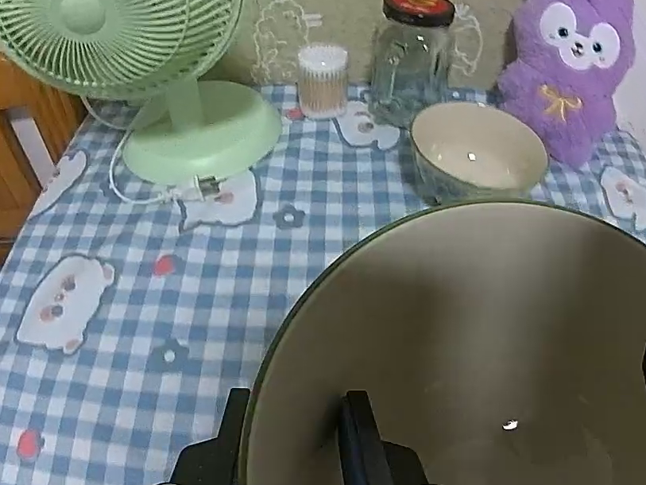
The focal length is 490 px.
From the middle of the image, which direction, left or right, should a sideways sweep go so that it meets the smaller cream bowl near x=477, y=155 on its way to the border?
A) right
B) left
Answer: A
Suppose the frame were flipped horizontally; would the purple plush toy then be rightward of the green fan?
A) no
B) yes
Answer: A
Assuming the lens faces north, is the purple plush toy east or west of the green fan?
A) east
B) west
Answer: A
With fake shallow focus locked on the nearest part of the scene, which of the green fan or the purple plush toy would look softer?
A) the green fan
B) the purple plush toy
Answer: B
To set a cup down as far from the smaller cream bowl near x=477, y=155 as possible, which side of the image should it go on, right or left?
A) right
B) left
Answer: B
